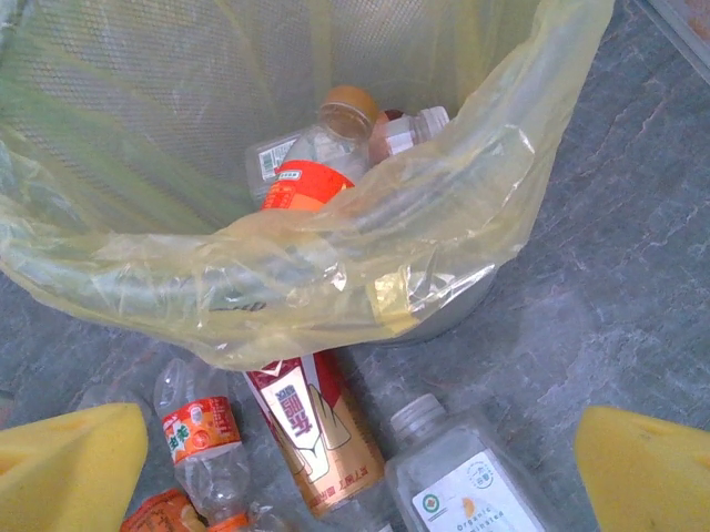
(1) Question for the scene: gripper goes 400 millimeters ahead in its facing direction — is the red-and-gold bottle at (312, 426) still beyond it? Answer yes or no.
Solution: no
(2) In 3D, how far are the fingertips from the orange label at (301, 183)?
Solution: 189 millimeters
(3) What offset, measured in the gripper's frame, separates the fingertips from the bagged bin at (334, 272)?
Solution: 7 millimeters left, 23 millimeters up and 27 millimeters forward
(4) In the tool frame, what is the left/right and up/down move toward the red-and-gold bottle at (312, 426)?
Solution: 35 millimeters left and 175 millimeters down
